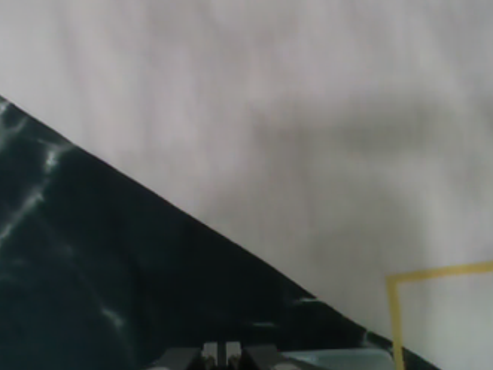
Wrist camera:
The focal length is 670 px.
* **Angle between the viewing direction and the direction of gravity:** 24 degrees
